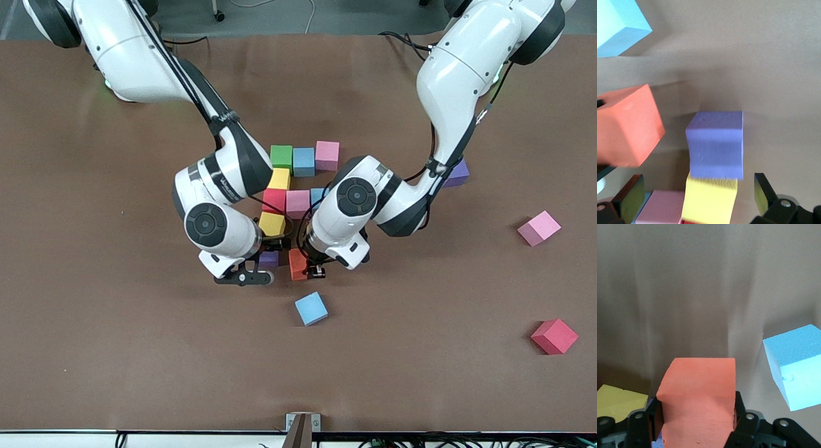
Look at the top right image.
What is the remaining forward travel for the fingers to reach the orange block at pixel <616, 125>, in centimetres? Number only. 1.8
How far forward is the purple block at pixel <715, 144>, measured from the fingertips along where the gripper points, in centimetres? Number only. 2.5
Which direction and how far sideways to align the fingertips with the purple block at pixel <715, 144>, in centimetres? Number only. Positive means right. 1.5
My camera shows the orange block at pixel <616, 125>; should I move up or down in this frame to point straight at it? up
